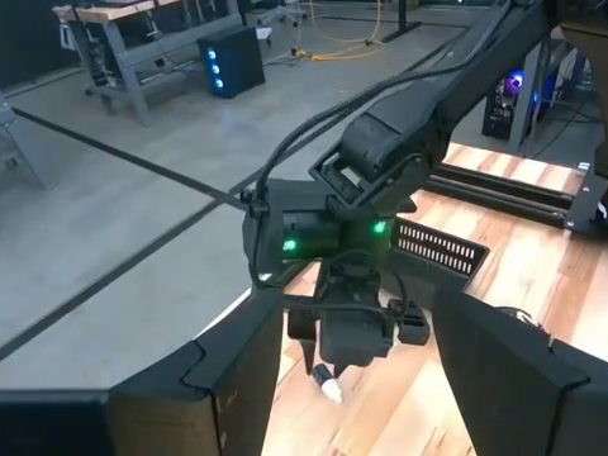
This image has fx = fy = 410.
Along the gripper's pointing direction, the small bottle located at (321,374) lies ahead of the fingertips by 29 centimetres.
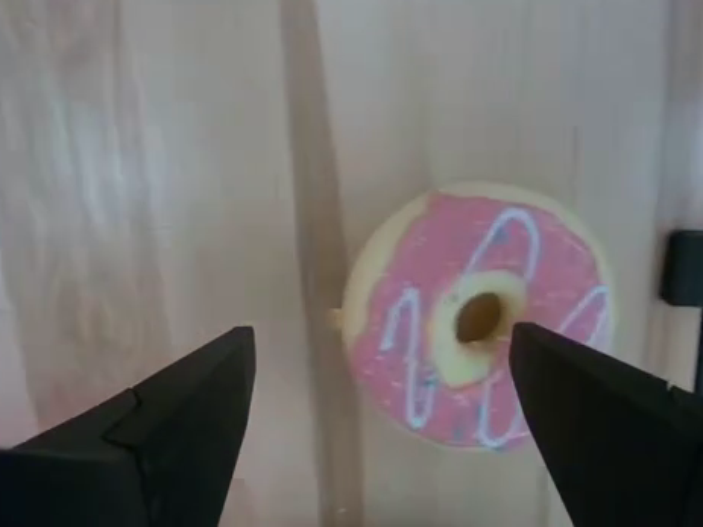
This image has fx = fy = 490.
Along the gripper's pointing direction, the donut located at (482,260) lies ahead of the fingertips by 3 centimetres.
